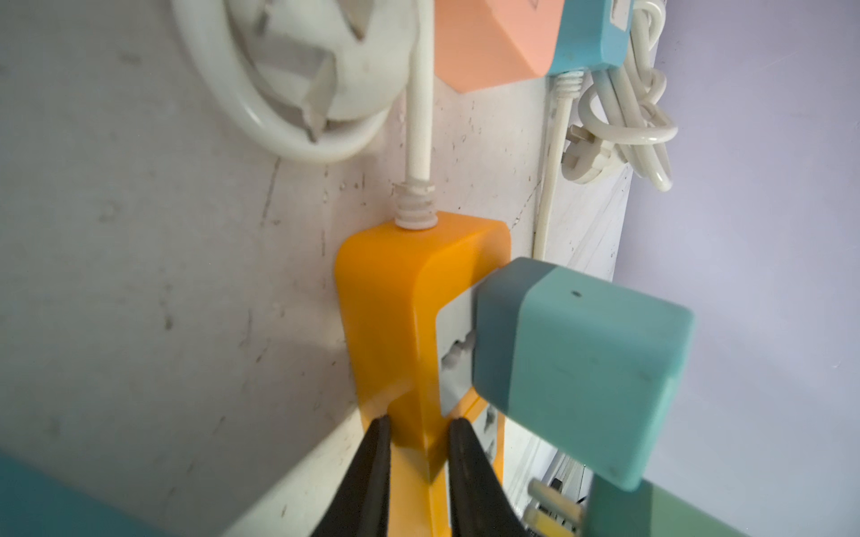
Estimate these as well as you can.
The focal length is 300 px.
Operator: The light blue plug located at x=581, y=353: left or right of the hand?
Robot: The answer is right.
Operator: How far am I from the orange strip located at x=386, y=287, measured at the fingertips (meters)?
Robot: About 0.05 meters from the orange strip located at x=386, y=287.
